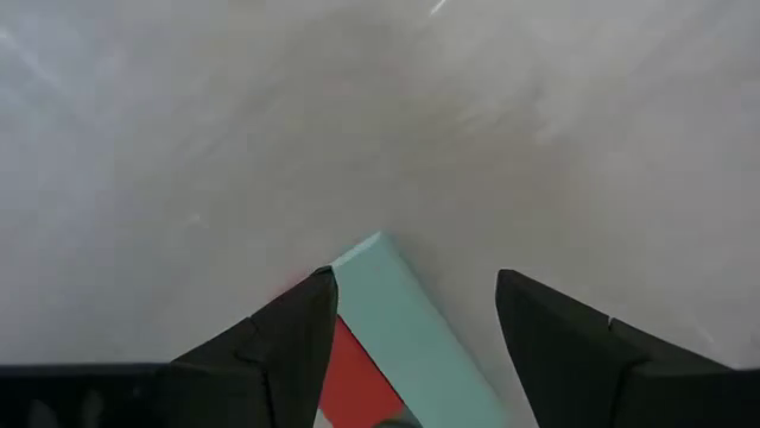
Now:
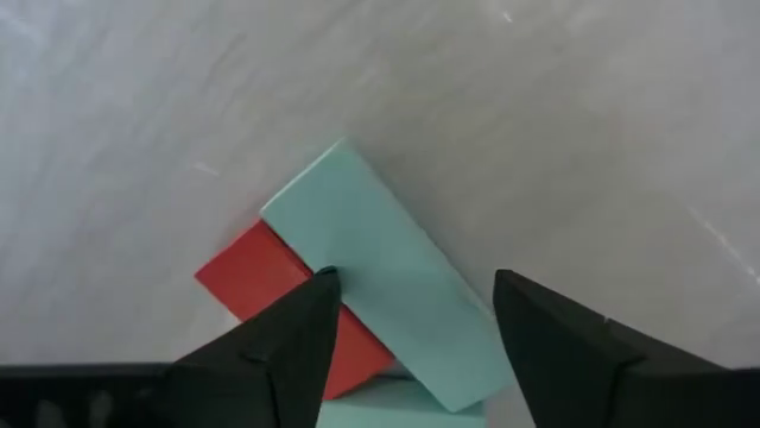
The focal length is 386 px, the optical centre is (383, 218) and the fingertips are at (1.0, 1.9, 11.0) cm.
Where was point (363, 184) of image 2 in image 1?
[392, 268]
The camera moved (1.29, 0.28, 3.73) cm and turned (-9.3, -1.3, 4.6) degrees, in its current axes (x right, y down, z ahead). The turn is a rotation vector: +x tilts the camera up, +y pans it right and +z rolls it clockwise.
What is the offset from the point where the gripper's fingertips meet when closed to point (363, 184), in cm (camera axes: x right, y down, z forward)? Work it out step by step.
Match in image 1: (392, 268)
Lens distortion: small
With the camera's turn undone = (392, 268) rotated by (9.3, 1.3, -4.6) degrees = (402, 204)
Parallax in x = 402 - 363 = 39 px
Pixels from centre = 402 - 383 = 19 px
Depth = (focal length * move right - pixels from centre * move ahead) / parallax = (386 * 1.29 - 19 * 3.73) / 39 = (497.94 - 70.87) / 39 = 427.07 / 39 = 11.0 cm
Right of the camera = (x - centre x) * depth / focal length = (363 - 383) * 11.0 / 386 = -0.6 cm
Down from the camera = (y - centre y) * depth / focal length = (184 - 218) * 11.0 / 386 = -1.0 cm
From the fingertips = (right, down, depth) - fingertips = (-0.6, -1.0, 11.0) - (1.0, 1.9, 11.0) = (-1.6, -2.9, 0.0) cm
If I closed now, would that point be between the fingertips? no
